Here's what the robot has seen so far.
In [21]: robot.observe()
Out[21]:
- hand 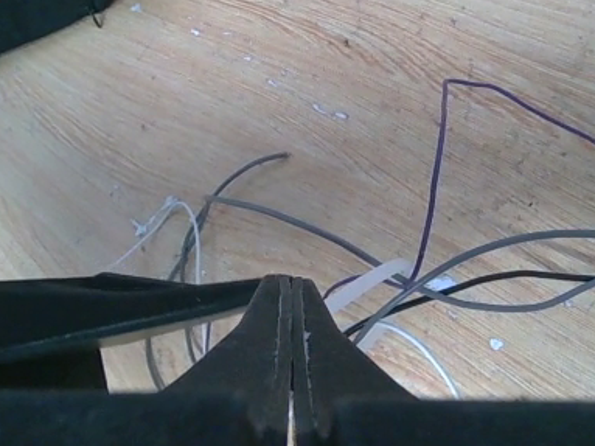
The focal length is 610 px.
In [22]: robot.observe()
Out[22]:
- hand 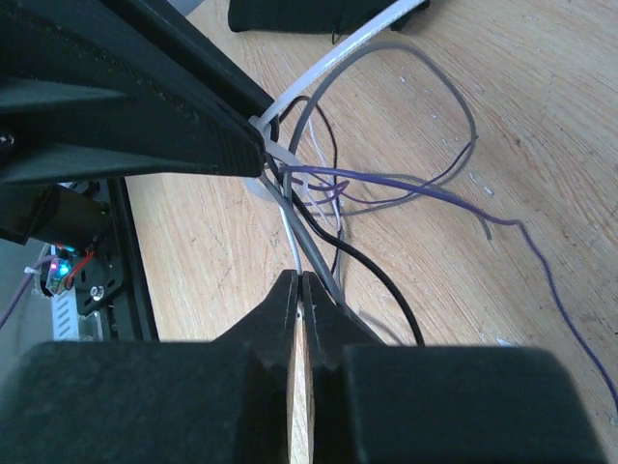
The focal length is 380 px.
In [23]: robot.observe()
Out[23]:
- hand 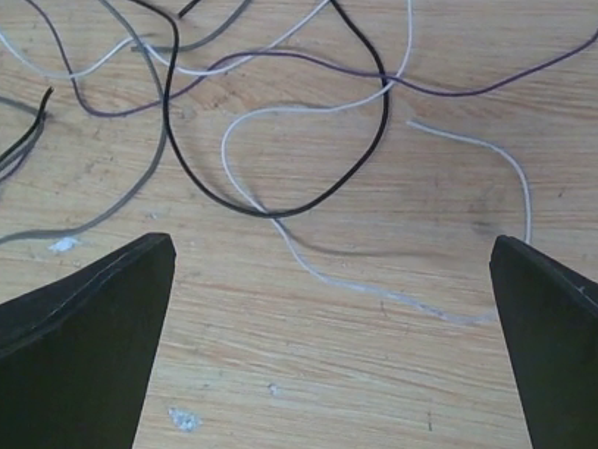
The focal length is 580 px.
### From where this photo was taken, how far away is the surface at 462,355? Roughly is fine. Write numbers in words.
Twenty-six centimetres.

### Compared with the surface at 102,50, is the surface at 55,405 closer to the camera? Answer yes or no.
Yes.

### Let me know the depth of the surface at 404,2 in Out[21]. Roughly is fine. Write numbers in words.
Thirty-two centimetres.

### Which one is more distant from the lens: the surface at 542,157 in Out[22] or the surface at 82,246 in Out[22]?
The surface at 82,246 in Out[22].

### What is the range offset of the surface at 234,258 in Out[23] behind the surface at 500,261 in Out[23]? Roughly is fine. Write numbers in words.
Sixteen centimetres.

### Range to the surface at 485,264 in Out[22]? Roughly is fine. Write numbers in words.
Twenty-five centimetres.

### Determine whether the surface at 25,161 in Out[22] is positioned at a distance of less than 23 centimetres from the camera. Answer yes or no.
Yes.

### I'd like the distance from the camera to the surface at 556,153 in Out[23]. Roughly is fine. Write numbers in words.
Twenty-seven centimetres.

